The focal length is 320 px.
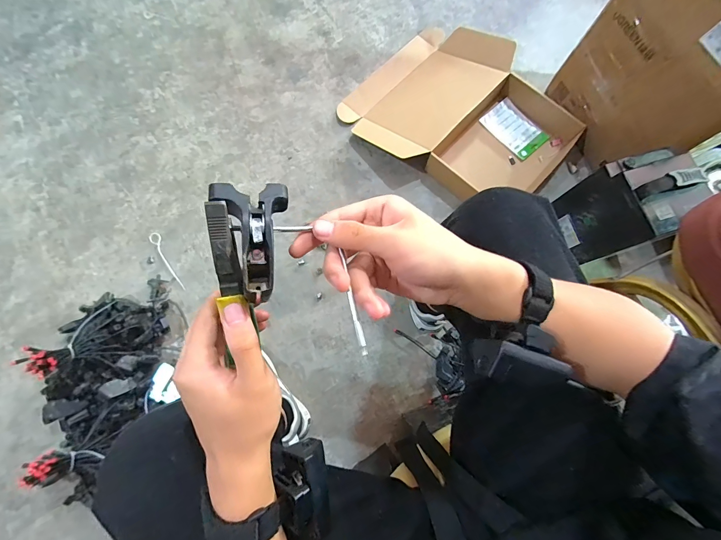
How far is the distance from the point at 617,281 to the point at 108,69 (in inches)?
57.88

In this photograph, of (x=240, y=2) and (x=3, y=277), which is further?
(x=240, y=2)

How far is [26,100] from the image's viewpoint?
0.99 meters

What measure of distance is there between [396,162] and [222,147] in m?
0.51

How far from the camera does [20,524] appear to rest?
0.75 m

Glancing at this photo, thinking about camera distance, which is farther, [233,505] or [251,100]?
[251,100]

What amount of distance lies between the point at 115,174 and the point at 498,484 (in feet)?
3.79

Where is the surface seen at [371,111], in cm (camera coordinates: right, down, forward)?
(3.5, -49.3, 100.8)

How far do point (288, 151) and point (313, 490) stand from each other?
2.873 feet

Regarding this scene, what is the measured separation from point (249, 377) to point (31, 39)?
1525mm

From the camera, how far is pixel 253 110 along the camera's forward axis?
0.98m

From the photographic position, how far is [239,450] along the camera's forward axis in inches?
8.90

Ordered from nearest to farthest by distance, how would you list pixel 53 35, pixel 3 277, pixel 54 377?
pixel 54 377, pixel 3 277, pixel 53 35

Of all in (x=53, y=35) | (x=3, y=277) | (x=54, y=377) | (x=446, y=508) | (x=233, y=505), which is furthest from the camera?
(x=53, y=35)

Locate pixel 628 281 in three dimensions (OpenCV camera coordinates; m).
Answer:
(0.441, 0.018, 0.533)

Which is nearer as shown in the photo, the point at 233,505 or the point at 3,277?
the point at 233,505

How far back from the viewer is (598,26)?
0.78m

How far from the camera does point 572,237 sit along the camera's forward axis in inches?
33.51

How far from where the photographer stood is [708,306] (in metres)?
0.46

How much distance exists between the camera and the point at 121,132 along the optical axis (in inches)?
38.12

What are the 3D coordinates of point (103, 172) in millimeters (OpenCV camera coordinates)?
(-738, -280, 934)

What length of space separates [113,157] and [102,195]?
122 mm

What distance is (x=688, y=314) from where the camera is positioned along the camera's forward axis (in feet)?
1.53
